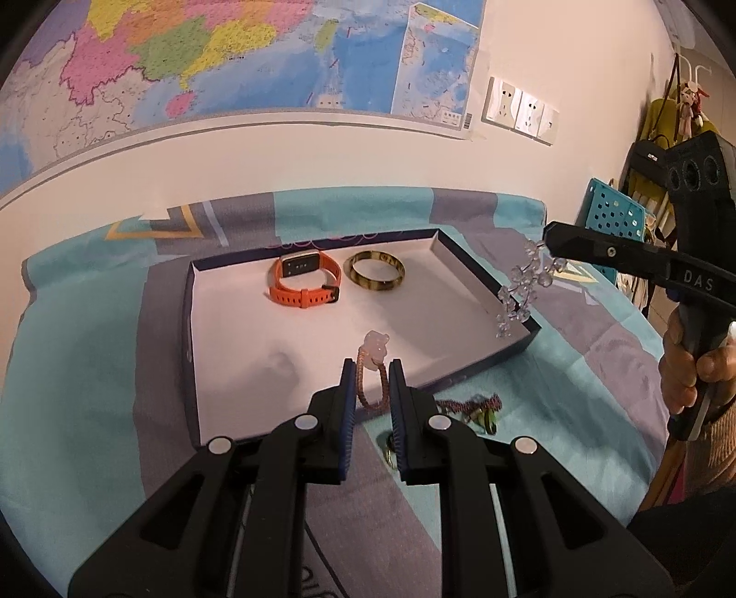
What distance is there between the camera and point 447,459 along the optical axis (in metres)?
0.065

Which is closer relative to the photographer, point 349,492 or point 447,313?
point 349,492

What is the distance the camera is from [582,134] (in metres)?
0.502

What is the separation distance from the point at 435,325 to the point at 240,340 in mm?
177

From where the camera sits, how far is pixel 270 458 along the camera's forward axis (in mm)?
63

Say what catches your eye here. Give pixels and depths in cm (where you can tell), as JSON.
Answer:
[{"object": "pink braided bracelet", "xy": [370, 374]}, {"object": "maroon braided bracelet", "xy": [467, 406]}, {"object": "dark blue tray", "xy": [483, 363], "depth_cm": 21.0}, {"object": "blue perforated basket", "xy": [614, 221]}, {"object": "tortoiseshell bangle", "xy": [375, 277]}, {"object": "small gold-green trinket", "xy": [389, 449]}]

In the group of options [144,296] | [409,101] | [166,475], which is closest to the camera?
[166,475]

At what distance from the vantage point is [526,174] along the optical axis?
1.716ft

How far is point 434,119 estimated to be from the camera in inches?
14.40

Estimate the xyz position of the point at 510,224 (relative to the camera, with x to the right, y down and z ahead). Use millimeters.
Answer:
(307, -159, 553)

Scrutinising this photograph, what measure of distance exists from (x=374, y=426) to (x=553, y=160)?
708 millimetres

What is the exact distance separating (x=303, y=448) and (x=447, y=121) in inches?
18.31

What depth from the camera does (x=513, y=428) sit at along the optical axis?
0.190 metres

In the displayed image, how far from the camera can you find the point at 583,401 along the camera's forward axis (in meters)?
0.212

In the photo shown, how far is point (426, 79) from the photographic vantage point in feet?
1.032

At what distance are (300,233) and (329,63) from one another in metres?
0.235

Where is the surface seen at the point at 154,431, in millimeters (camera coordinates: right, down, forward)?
(-153, 96, 140)

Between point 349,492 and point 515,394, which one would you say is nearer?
point 349,492
